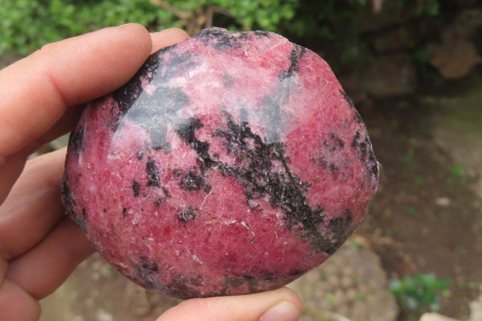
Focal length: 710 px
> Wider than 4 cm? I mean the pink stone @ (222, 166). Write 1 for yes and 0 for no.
1
